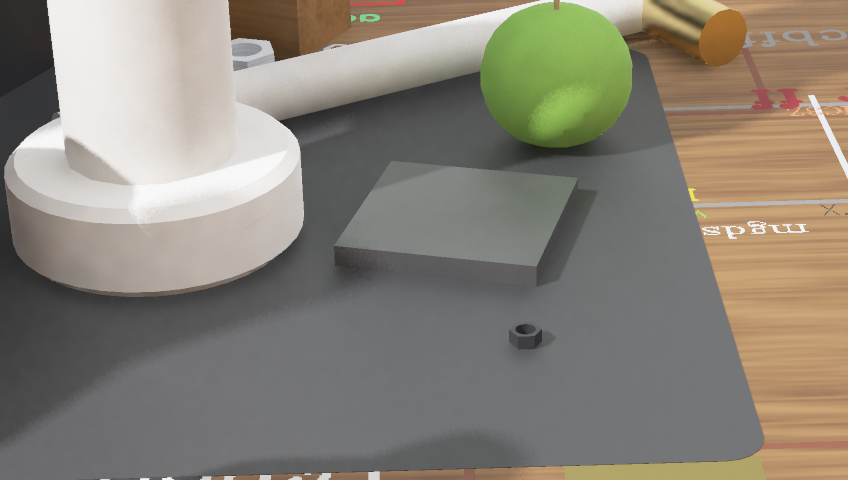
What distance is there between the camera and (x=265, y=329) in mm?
682

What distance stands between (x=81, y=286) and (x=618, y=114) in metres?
0.230

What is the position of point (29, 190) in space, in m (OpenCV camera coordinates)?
(-0.141, -0.018, 0.706)

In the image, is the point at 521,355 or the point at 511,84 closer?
the point at 521,355

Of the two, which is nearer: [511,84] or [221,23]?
[221,23]

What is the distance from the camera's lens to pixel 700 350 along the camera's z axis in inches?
26.03

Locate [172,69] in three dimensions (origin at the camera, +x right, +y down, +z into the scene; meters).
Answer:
(-0.088, -0.059, 0.690)

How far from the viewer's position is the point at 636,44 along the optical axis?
91.0 centimetres

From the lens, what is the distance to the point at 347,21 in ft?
3.065

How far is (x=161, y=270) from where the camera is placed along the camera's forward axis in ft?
2.284

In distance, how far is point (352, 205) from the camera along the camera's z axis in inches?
30.19

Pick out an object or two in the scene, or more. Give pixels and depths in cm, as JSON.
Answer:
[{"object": "nut", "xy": [525, 335], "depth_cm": 66.3}]

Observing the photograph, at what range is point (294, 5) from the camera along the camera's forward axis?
89.0 centimetres

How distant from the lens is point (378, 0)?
972mm

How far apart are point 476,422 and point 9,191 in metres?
0.204

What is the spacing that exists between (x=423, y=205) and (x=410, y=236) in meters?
0.026

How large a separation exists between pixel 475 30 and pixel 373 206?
150 millimetres

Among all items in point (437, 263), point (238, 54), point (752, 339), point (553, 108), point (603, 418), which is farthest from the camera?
point (238, 54)
